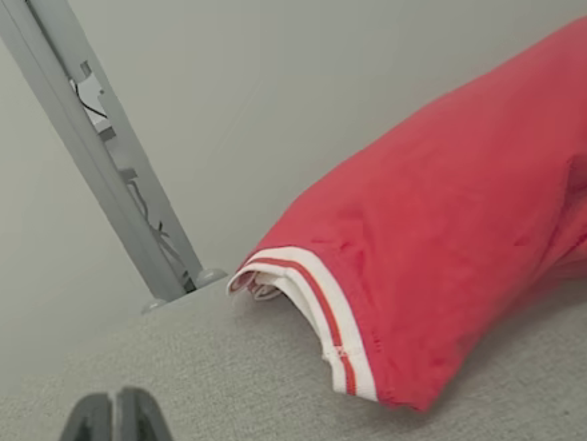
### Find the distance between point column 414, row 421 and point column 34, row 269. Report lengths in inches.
My estimate is 22.4in.

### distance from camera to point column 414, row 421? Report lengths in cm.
That's 24.9cm.

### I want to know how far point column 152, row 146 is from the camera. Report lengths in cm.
70.9cm, roughly.

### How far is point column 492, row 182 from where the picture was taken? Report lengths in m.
It's roughly 0.303m from the lens.

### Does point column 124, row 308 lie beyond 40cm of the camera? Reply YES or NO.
YES

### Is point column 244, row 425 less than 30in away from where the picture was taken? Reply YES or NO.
YES

